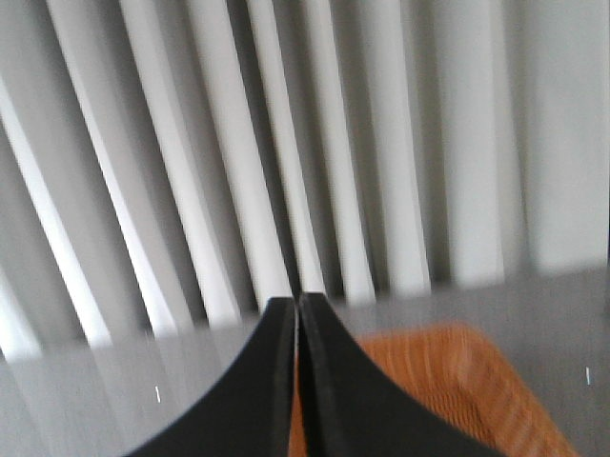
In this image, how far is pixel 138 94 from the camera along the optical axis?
2.236ft

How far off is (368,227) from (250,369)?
710mm

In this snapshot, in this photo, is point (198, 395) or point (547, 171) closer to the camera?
point (198, 395)

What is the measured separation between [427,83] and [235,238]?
0.387m

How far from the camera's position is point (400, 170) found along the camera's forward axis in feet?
2.326

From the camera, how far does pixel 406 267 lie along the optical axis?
78.1 centimetres

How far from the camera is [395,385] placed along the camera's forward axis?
74 mm

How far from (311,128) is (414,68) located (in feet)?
0.565

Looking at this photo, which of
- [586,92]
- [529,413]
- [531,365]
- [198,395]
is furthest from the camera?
[586,92]

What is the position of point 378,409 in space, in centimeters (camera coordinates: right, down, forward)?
(1.0, 2.9, 6.7)

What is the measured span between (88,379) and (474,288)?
0.612 m

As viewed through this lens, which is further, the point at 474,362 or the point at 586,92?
the point at 586,92

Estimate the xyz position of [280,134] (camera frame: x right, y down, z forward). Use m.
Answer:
(-0.036, -0.106, 0.677)

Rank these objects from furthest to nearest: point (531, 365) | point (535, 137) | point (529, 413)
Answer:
point (535, 137), point (531, 365), point (529, 413)

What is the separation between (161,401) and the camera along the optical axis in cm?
63.5

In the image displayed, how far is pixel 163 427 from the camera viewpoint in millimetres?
591

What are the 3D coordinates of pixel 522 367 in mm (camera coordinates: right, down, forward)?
(266, 195, 577)

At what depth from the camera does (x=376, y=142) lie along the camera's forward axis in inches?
27.99

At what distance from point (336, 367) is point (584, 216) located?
0.803 metres

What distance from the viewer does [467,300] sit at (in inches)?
28.68

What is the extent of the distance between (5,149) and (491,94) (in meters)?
0.708

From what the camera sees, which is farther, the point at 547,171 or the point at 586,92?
the point at 547,171

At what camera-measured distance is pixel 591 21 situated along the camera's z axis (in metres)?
0.645
